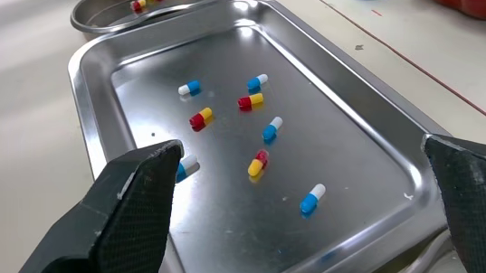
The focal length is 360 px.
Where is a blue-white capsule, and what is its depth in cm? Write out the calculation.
Location: (311, 197)
Edges: (301, 213), (324, 185)
Size in the image = sqrt((324 - 301)**2 + (213 - 185)**2) = 36 px
True size ~ 2.4 cm
Distance = focal length * true size / size in the image = 360 * 2.4 / 36 = 24.0 cm
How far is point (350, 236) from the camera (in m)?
0.205
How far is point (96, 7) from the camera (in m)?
0.414
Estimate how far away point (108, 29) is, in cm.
35.6
